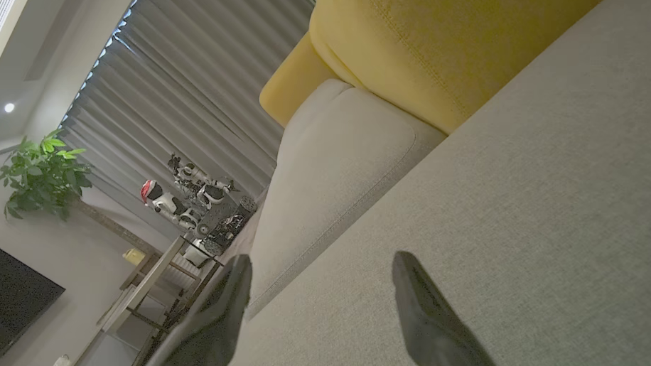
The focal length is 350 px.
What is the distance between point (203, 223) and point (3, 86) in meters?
2.110

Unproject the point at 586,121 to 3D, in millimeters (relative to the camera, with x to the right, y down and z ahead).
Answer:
(192, -44, 266)

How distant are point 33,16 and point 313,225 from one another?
3.595m

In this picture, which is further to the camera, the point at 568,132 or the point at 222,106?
the point at 222,106

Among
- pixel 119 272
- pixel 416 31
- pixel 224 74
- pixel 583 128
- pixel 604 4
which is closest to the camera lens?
pixel 583 128

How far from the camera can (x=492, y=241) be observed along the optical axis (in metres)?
0.247

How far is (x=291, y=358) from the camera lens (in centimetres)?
33.1

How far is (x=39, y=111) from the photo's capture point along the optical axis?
12.132 ft

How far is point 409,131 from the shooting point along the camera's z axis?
0.687 meters

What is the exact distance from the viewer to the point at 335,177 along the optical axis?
0.741 m

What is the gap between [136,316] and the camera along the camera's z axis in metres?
2.594

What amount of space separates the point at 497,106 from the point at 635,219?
242mm

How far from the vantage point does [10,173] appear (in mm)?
3012

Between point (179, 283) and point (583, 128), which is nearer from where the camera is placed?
point (583, 128)

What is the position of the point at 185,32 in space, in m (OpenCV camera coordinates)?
(-1.360, -1.444, 3.585)

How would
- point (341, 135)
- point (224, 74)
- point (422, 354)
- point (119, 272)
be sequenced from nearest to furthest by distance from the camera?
point (422, 354)
point (341, 135)
point (119, 272)
point (224, 74)

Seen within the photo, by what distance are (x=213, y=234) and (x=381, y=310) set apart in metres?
3.407

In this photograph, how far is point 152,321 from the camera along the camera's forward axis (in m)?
2.649

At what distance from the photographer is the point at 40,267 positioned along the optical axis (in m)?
2.711

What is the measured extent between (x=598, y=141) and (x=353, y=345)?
23.1cm

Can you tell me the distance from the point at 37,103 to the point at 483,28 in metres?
4.558

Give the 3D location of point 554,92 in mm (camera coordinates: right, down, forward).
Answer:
(204, -80, 328)

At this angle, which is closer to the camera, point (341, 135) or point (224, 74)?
point (341, 135)
